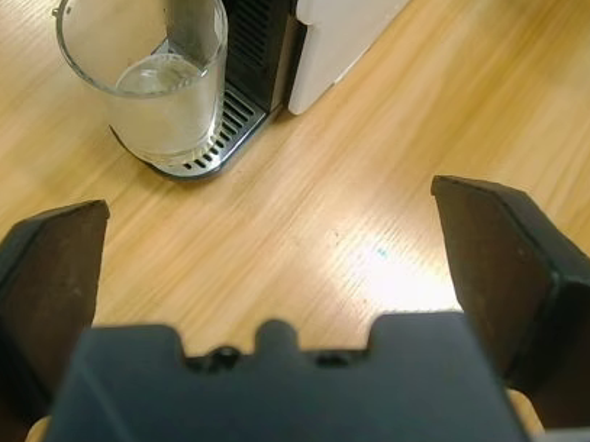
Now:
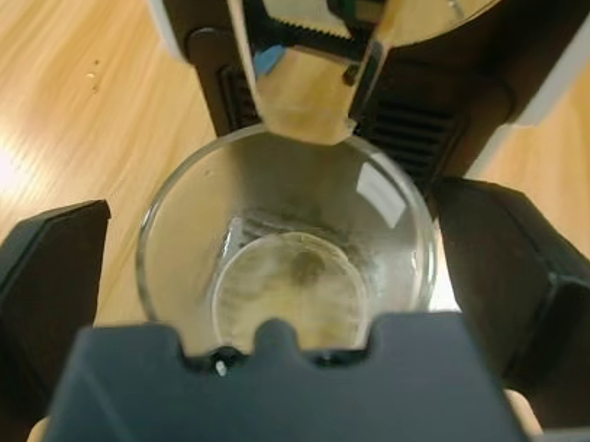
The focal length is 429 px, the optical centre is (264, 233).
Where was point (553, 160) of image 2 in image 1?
[405, 104]
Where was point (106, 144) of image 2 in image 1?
out of view
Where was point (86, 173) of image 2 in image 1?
out of view
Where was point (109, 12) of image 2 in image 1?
out of view
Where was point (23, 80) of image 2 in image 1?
out of view
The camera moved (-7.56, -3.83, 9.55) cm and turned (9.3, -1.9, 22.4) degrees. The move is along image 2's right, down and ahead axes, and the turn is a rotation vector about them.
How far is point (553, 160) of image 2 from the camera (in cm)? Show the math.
Same point in image 1: (405, 104)
Lens distortion: small
With the camera's turn undone = (405, 104) rotated by (-9.3, 1.9, -22.4) degrees = (369, 130)
Shift in x = 369 − 553 = -184 px
Pixels from centre = 369 − 264 = 105 px
Depth = (focal length × move right − pixels from centre × move ahead) ÷ shift = (429 × (-7.56) − 105 × 9.55) ÷ (-184) = (-3243.24 − 1002.75) ÷ (-184) = -4245.99 ÷ (-184) = 23.1 cm
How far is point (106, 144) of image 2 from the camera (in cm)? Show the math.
Same point in image 1: out of view, so can't triangulate
Depth ≈ 25.5 cm
